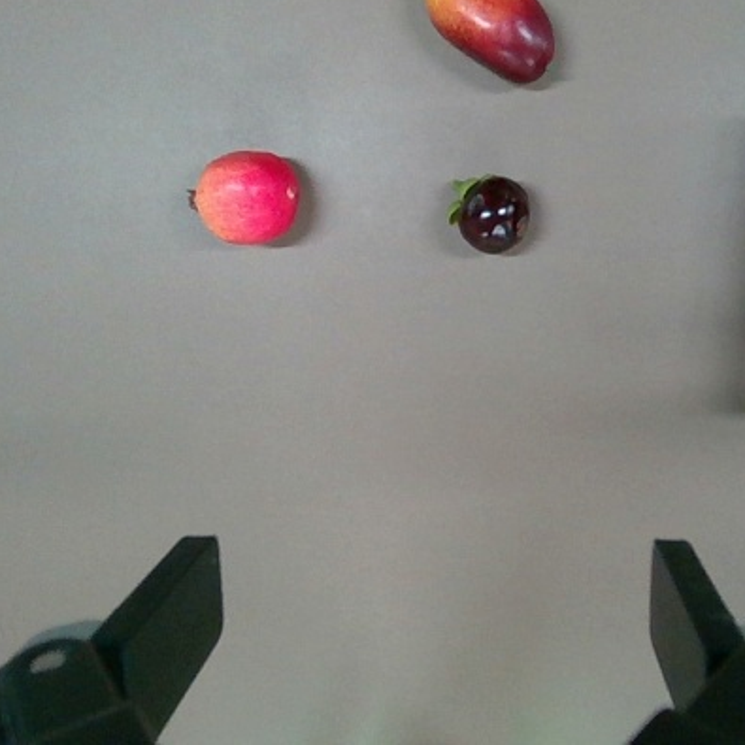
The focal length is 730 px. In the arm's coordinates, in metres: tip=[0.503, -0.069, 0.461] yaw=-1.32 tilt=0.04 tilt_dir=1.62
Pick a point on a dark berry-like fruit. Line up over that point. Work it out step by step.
Dark berry-like fruit: at (489, 212)
Going straight down, the gripper lands at: (493, 329)
Error right in the image ≈ 0.000 m
Error up in the image ≈ 0.098 m
Image right, in the arm's axes = (cos(yaw), sin(yaw)) = (cos(-1.32), sin(-1.32)) = (0.248, -0.969)
Image up, in the arm's axes = (-sin(yaw), cos(yaw)) = (0.969, 0.248)
Move = error right × image right + error up × image up = 0.000 × (0.248, -0.969) + 0.098 × (0.969, 0.248) = (0.095, 0.024) m
New position = tip + move = (0.503, -0.069) + (0.095, 0.024) = (0.598, -0.045) m
Distance to move = √(0.095² + 0.024²) = 0.098 m
Lined up to begin with (within 0.02 m)? 0.098 ≥ 0.02, so no
